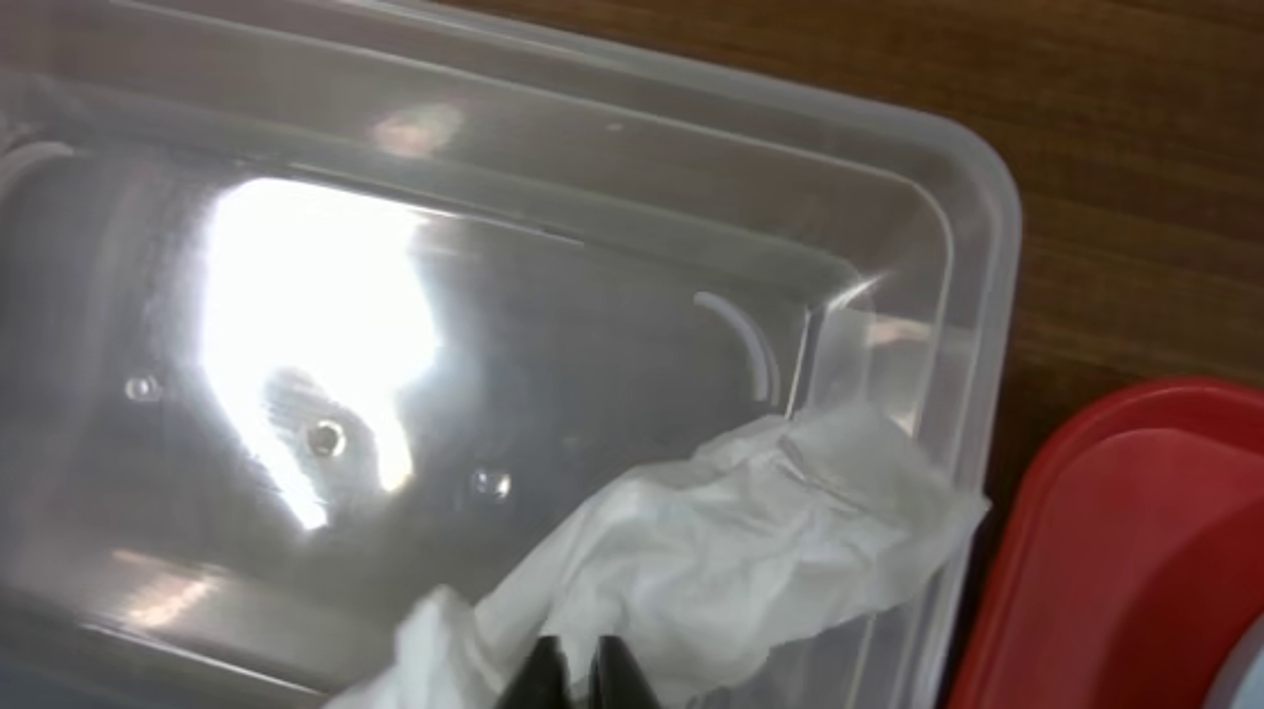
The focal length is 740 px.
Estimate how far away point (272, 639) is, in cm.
24.0
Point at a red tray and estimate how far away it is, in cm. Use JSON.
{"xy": [1160, 534], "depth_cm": 22.2}
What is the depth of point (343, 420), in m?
0.242
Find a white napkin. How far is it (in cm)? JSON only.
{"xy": [774, 536], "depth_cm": 10.6}
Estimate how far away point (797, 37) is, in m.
0.239
